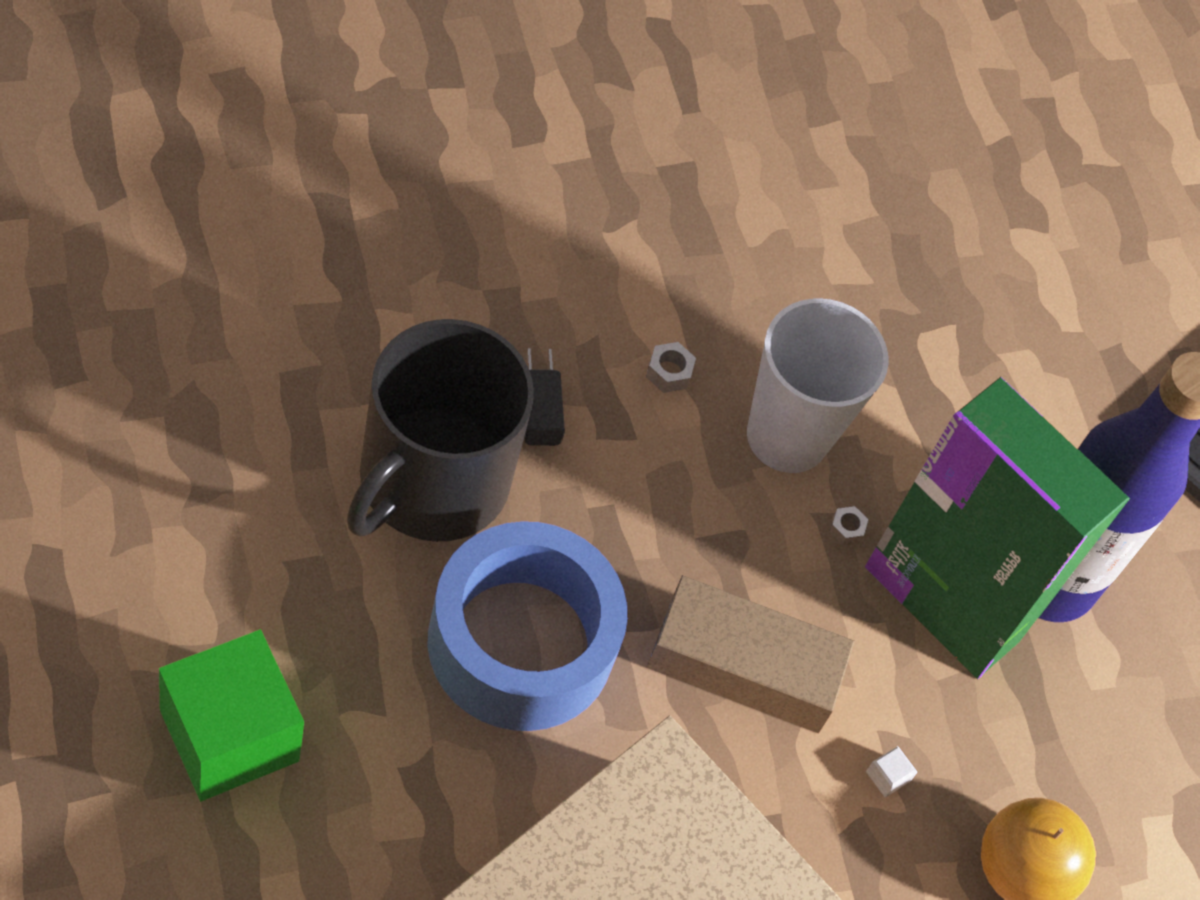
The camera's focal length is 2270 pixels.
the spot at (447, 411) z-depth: 1.3 meters.
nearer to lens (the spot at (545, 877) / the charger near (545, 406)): The spot at (545, 877).
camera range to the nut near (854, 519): 1.3 meters.
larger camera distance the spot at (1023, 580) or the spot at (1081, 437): The spot at (1081, 437).
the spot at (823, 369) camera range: 1.3 meters.
